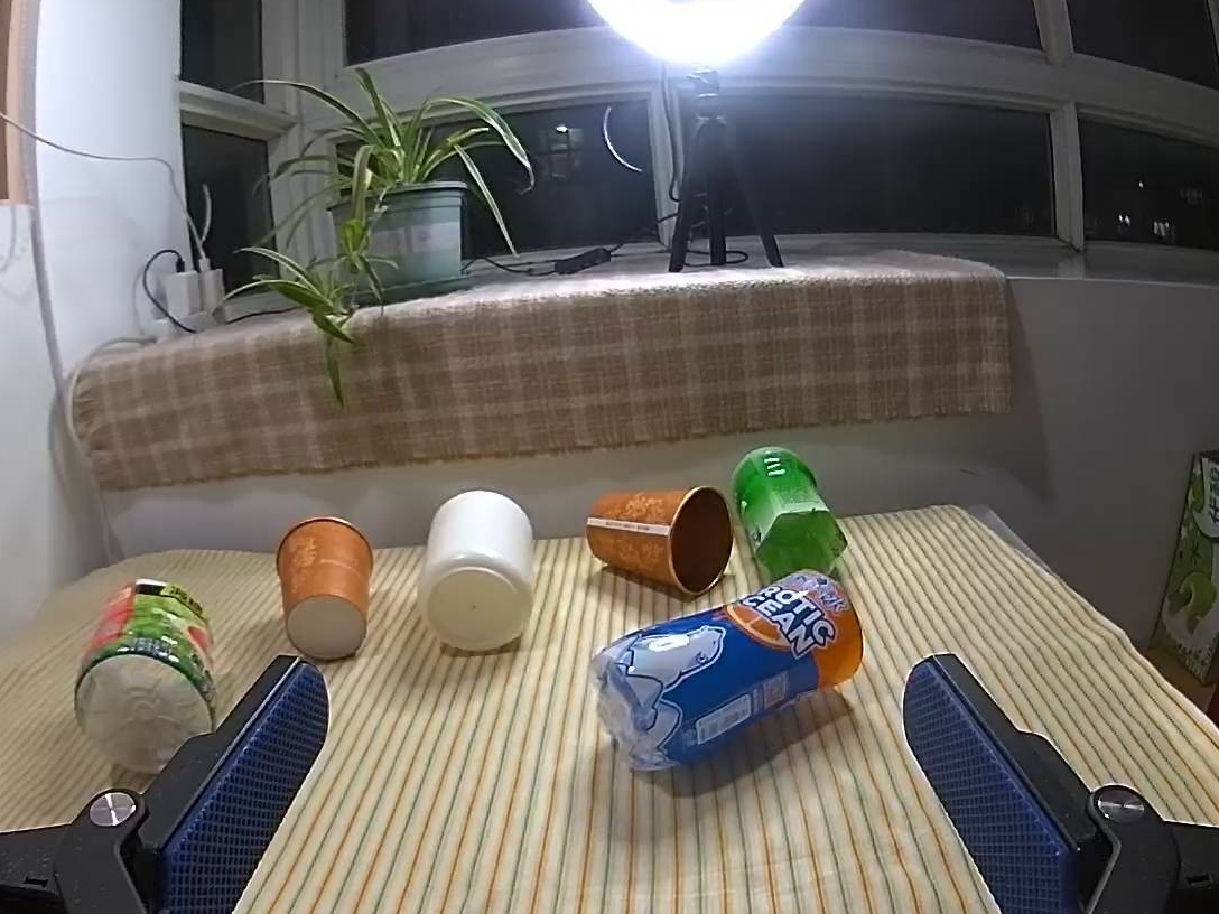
1. If the green bottle at pixel [787, 512] tows the white cup at pixel [478, 570] behind it, which way is the pair heading in the image, right or left?
Right.
2. For which would a laser rangefinder at the camera measure a shorter light flight time: the blue-and-orange bottle at pixel [731, 686] or the green bottle at pixel [787, 512]?
The blue-and-orange bottle.
3. If this photo were mirrored by mistake, on which side of the orange paper cup at pixel [324, 585] would the green bottle at pixel [787, 512] appear, left or right?
Left.
4. Suppose a sound pulse were emitted from the camera. Which would it hit sooner, the potted plant at pixel [394, 232] or the white cup at pixel [478, 570]?
The white cup.
